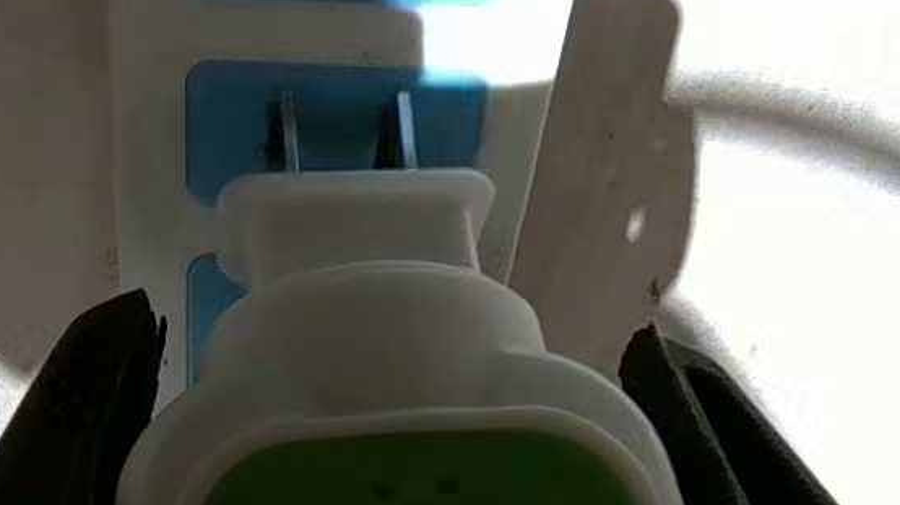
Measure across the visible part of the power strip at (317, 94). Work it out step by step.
Actual span ≈ 5.6 cm
Endpoints: (113, 103), (547, 85)
Span in the image = sqrt((547 - 113)^2 + (103 - 85)^2) = 434 px
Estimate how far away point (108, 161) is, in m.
0.15
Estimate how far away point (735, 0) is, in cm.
14.3
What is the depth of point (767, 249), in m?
0.17
